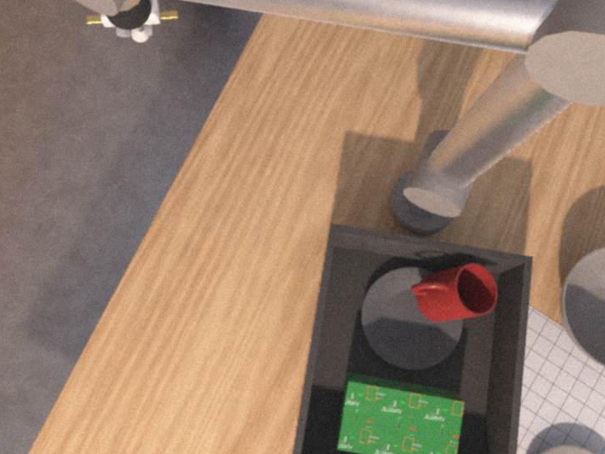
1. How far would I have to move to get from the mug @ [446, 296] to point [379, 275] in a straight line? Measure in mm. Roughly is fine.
148 millimeters.
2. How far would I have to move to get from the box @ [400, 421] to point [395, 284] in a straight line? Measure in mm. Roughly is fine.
215 millimeters.
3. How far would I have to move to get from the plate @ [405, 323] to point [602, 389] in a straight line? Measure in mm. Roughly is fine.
327 millimeters.
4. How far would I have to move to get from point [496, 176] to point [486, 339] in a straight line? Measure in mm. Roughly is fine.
278 millimeters.
